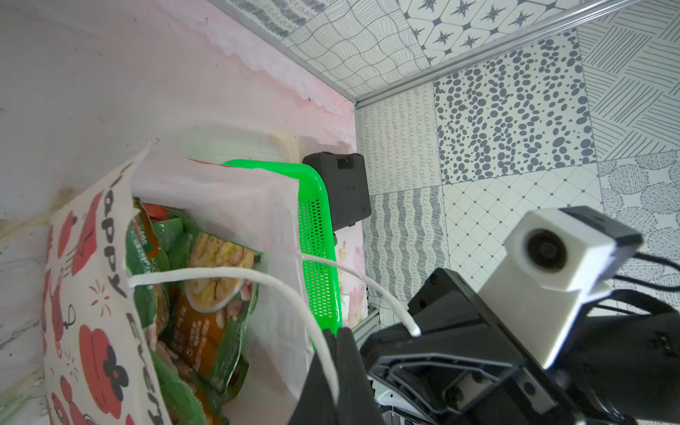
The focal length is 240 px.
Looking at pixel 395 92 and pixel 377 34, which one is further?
pixel 395 92

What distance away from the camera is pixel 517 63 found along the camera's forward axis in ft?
2.139

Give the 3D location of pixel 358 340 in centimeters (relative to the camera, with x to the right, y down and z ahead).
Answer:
(7.2, 39.3, 74.9)

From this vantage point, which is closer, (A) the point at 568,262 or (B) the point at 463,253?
(A) the point at 568,262

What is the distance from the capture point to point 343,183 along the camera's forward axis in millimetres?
640

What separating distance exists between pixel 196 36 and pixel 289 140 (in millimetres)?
246

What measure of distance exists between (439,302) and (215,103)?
46.5 centimetres

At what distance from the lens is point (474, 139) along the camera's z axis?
70.8cm

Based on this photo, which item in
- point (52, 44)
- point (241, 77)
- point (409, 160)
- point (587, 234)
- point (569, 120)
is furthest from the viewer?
point (409, 160)

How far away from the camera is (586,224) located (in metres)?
0.120

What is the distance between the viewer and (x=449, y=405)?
5.64 inches

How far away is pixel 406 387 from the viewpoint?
13.9 centimetres

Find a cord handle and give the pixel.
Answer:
(258, 275)

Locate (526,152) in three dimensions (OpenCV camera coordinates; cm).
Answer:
(50.9, -13.6, 63.3)

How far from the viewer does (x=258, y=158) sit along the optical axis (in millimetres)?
504

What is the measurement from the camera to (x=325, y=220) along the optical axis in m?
0.518

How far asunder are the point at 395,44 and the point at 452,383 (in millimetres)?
727

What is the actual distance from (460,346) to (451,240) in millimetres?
675
